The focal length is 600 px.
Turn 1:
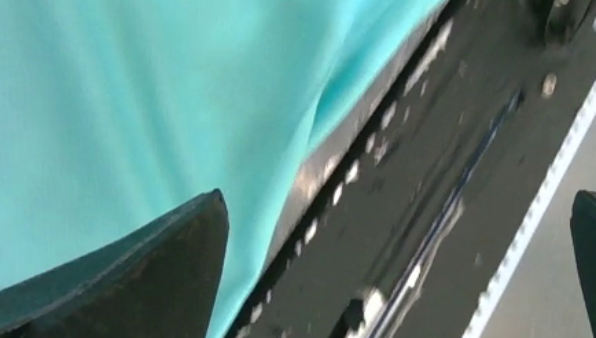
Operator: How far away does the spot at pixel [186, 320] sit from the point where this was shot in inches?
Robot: 5.0
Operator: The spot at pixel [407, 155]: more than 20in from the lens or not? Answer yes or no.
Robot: no
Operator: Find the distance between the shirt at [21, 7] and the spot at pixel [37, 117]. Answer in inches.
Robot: 1.4
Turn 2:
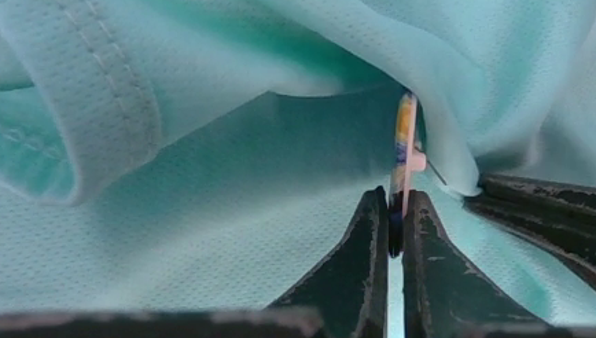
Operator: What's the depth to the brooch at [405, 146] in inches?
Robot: 5.4
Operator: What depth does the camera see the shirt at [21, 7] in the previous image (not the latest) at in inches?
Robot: 8.4
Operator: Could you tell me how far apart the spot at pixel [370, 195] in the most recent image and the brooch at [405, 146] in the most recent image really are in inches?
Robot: 0.6
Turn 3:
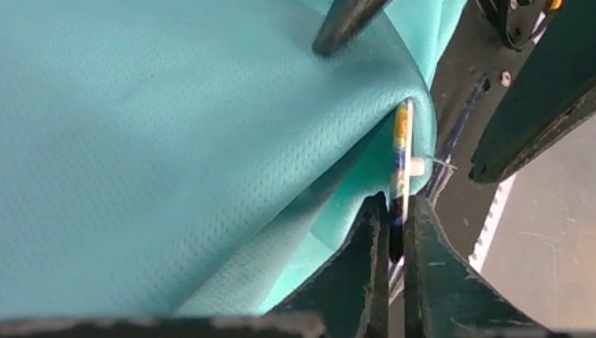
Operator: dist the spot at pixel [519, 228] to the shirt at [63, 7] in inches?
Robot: 12.3
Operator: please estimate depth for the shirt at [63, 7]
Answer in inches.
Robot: 7.5
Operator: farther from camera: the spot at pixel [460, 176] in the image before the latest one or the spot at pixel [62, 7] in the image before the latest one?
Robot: spot at pixel [460, 176] in the image before the latest one
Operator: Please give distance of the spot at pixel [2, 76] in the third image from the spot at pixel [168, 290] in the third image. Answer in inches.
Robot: 3.2
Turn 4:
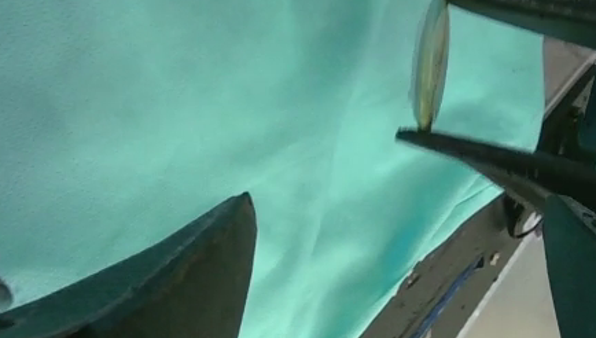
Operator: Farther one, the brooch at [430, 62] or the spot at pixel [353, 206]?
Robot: spot at pixel [353, 206]
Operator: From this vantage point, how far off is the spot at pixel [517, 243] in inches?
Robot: 19.6
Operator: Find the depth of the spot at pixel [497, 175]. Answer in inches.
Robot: 7.2
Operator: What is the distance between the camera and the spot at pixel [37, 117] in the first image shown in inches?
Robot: 8.6
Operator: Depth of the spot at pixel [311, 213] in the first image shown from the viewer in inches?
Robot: 10.7
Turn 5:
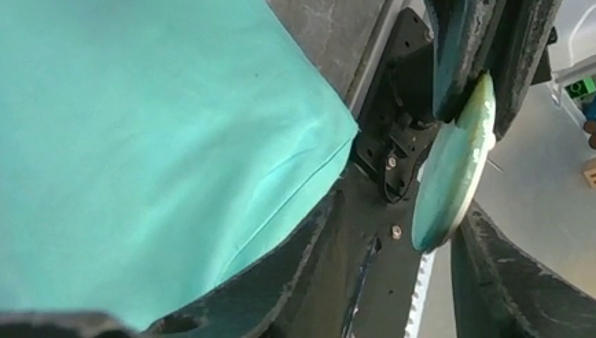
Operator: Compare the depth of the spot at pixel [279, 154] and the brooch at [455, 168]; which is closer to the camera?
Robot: brooch at [455, 168]
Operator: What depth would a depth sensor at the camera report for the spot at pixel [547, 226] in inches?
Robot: 25.2
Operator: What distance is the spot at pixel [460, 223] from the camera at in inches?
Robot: 4.8
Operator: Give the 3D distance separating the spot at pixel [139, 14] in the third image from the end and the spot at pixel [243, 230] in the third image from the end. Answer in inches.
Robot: 3.1
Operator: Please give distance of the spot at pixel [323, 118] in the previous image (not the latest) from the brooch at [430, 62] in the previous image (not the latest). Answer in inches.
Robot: 2.9
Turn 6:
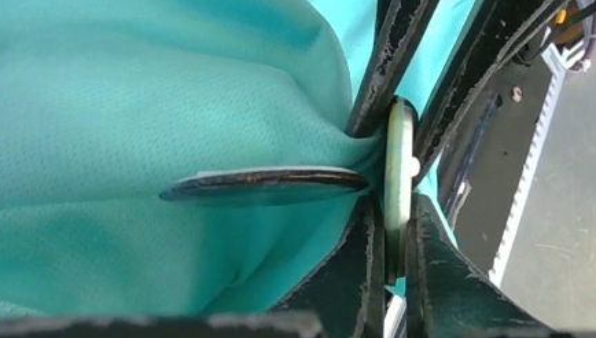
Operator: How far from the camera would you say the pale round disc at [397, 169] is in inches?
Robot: 4.7
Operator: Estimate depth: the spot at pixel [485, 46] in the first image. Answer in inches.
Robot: 12.1
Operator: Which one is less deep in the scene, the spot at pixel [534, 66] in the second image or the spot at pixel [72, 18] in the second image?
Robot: spot at pixel [72, 18] in the second image
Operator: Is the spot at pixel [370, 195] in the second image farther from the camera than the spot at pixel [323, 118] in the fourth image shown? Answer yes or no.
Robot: no
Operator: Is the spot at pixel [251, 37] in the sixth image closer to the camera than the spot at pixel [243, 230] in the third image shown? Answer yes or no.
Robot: no
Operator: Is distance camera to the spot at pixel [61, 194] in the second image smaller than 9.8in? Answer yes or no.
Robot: yes
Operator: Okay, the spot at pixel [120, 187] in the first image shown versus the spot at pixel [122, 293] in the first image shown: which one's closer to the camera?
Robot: spot at pixel [122, 293] in the first image shown
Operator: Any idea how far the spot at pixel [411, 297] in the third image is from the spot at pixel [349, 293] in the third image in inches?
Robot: 0.3
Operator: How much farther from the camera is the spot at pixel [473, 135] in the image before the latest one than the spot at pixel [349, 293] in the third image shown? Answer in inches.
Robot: 1.1
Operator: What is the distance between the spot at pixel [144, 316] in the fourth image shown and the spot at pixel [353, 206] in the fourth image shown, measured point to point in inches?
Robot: 7.7
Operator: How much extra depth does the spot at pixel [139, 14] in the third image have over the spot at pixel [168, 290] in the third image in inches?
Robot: 1.4
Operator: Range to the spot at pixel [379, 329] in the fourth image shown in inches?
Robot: 13.8
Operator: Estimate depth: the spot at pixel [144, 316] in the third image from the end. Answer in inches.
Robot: 3.6
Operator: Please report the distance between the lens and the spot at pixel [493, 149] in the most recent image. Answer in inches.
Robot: 14.7
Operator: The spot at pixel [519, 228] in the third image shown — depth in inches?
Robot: 15.4
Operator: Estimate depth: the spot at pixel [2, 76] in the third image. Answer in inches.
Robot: 7.2
